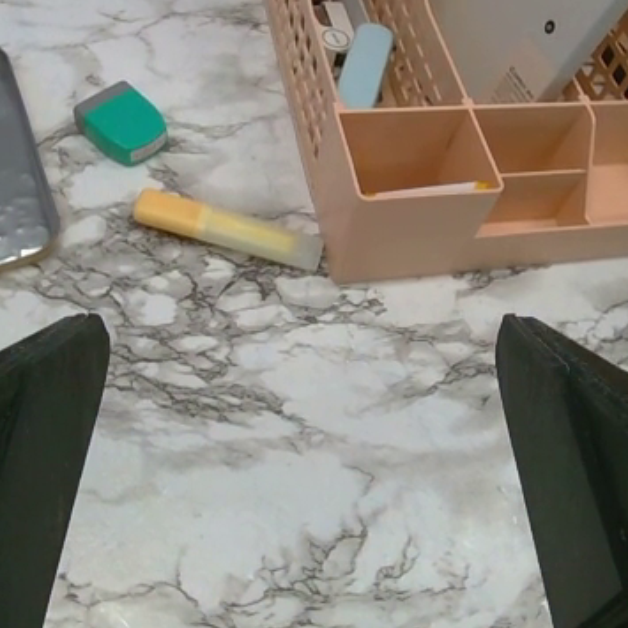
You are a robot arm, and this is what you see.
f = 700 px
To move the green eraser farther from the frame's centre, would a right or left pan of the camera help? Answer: Right
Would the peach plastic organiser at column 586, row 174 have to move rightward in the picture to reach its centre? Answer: No
